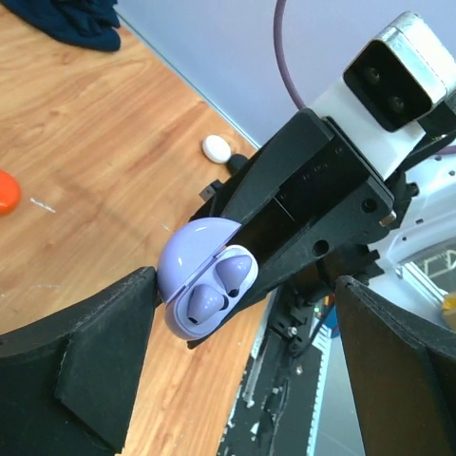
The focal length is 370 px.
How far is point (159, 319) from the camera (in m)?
0.41
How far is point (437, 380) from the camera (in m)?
0.07
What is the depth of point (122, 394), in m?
0.11
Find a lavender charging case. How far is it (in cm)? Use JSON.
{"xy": [204, 275], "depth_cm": 15.6}
